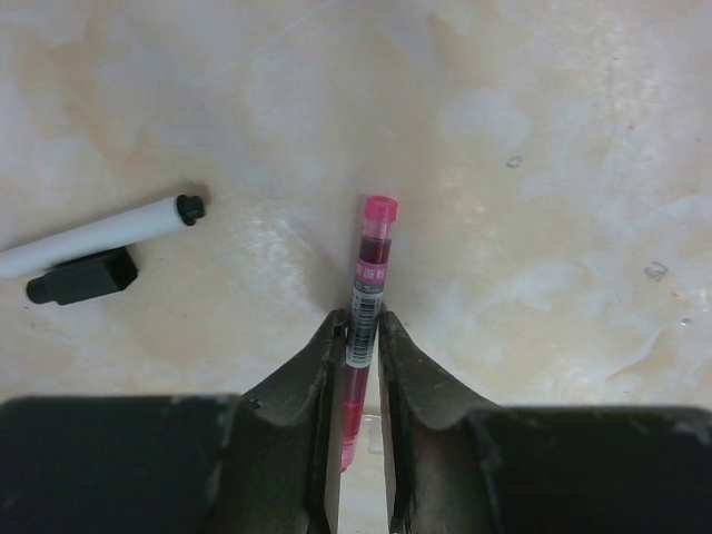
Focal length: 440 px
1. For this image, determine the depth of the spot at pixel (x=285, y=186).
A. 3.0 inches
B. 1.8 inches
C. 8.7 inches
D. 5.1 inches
D
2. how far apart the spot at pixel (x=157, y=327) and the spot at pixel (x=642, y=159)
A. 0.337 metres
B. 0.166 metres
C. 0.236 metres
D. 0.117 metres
B
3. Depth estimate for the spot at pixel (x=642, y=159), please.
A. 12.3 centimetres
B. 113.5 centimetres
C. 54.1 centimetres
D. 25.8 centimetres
A
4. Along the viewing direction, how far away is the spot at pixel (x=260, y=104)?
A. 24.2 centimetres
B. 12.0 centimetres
B
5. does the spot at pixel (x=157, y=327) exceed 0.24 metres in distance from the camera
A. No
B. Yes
A
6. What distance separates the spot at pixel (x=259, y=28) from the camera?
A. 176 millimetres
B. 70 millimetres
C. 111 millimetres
C
